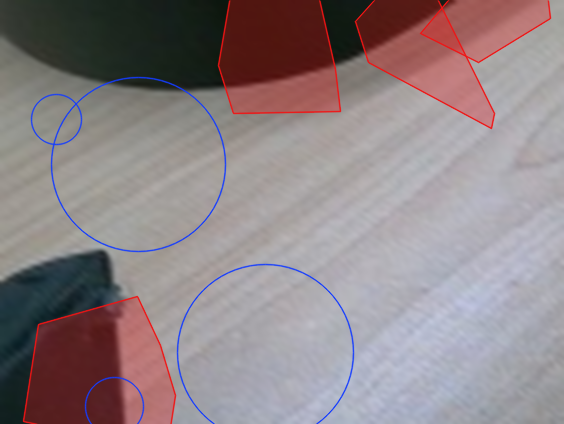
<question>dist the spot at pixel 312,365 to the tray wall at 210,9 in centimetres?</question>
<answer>8.8 cm</answer>
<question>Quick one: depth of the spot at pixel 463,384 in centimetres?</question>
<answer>14.6 cm</answer>
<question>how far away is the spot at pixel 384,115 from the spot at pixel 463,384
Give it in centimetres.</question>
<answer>7.5 cm</answer>
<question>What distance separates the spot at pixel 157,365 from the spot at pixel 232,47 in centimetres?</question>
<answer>8.3 cm</answer>
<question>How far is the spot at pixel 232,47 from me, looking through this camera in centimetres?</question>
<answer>20.1 cm</answer>
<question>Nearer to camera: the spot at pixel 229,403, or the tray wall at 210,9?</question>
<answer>the spot at pixel 229,403</answer>
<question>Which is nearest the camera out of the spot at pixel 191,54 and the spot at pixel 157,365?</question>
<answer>the spot at pixel 157,365</answer>
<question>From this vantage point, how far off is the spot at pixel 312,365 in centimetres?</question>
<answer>15.2 cm</answer>
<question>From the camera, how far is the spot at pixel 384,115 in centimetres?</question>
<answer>19.7 cm</answer>
